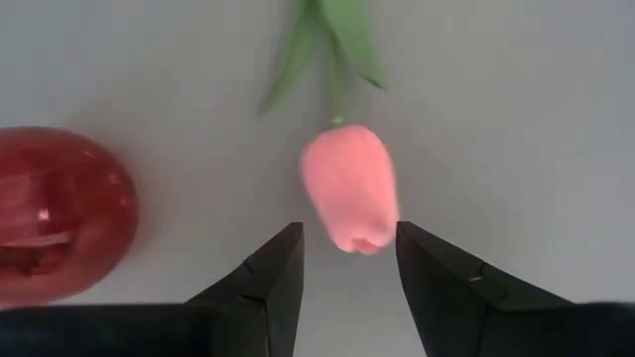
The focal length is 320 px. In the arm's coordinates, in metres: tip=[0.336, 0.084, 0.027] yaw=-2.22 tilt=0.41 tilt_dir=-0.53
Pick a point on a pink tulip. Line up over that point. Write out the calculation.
Pink tulip: pixel (349, 188)
Spot straight below the gripper: (350, 233)
Gap right in the image ≈ 0.000 m
Gap up in the image ≈ 0.015 m
Image right, in the arm's axes = (cos(yaw), sin(yaw)) = (cos(-2.22), sin(-2.22)) = (-0.605, -0.797)
Image up, in the arm's axes = (-sin(yaw), cos(yaw)) = (0.797, -0.605)
Move = gap right * image right + gap up * image up = 0.000 * (-0.605, -0.797) + 0.015 * (0.797, -0.605) = (0.012, -0.009) m
Goal = tip + move = (0.336, 0.084) + (0.012, -0.009) = (0.348, 0.075) m
Distance to move = sqrt(0.012^2 + (-0.009)^2) = 0.015 m
Already lined up (within 0.02 m)? 0.015 < 0.02, so yes
